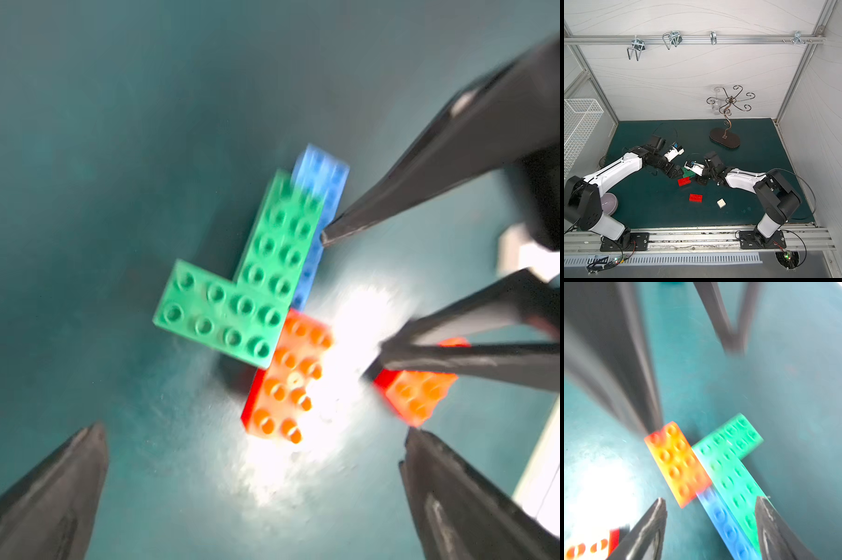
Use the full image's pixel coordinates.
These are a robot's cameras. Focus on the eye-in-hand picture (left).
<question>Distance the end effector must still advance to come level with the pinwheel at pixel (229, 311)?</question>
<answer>~7.5 cm.</answer>
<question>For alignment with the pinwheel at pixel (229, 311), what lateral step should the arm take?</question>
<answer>1.4 cm left.</answer>
